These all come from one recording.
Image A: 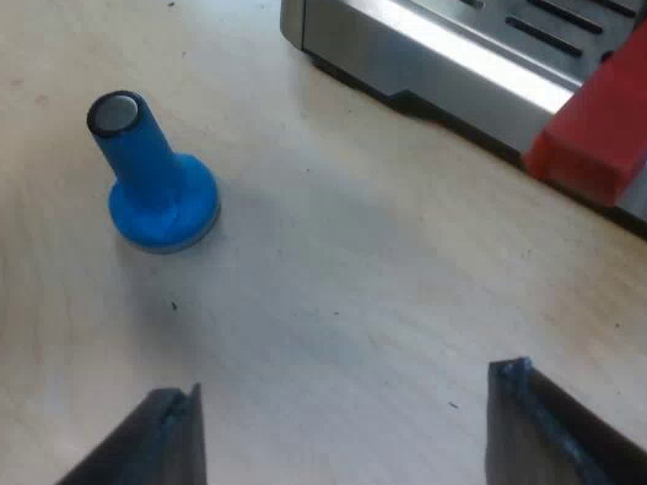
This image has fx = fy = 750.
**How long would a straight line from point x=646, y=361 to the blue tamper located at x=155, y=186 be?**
22 cm.

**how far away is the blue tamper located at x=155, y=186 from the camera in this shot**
33 cm.

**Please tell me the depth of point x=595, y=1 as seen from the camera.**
32 cm.

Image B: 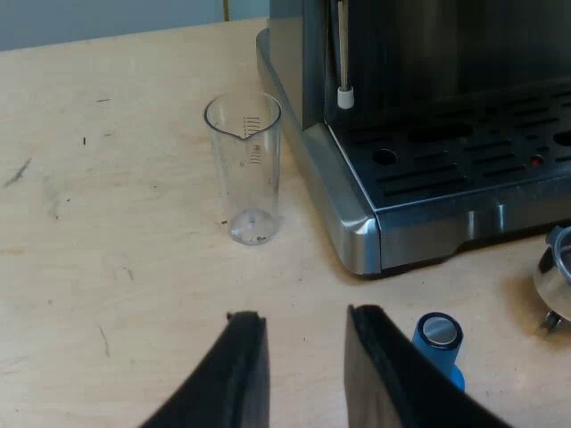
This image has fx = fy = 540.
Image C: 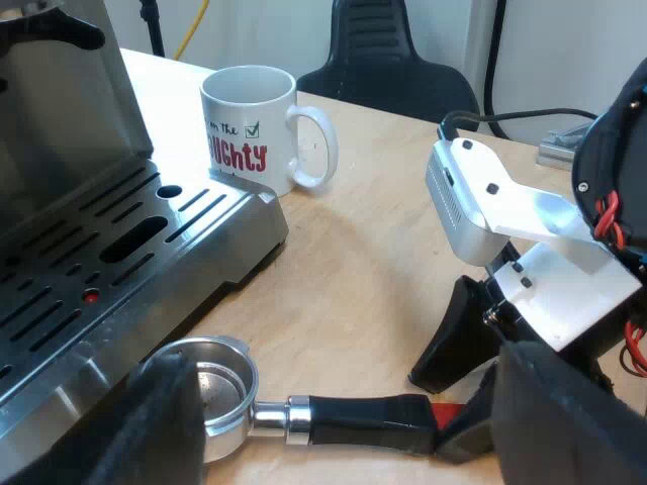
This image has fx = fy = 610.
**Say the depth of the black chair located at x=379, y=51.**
119 cm.

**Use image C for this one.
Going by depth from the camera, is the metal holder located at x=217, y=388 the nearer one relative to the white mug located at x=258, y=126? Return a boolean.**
True

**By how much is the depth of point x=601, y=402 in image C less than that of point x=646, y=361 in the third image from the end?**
21 cm.

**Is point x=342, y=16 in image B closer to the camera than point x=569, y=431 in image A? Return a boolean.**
False

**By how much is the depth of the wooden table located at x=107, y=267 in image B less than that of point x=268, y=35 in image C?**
115 cm.

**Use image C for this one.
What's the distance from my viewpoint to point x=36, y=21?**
32 cm.

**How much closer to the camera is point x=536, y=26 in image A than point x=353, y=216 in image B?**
6 cm.

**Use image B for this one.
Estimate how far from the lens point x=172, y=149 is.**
52 cm.

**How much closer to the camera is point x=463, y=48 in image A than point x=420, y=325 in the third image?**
11 cm.

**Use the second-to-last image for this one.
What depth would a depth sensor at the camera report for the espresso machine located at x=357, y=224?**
38 cm.

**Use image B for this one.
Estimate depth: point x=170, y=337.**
38 cm.

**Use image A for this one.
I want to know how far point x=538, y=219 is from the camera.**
34 cm.

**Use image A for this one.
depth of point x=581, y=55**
31 cm.

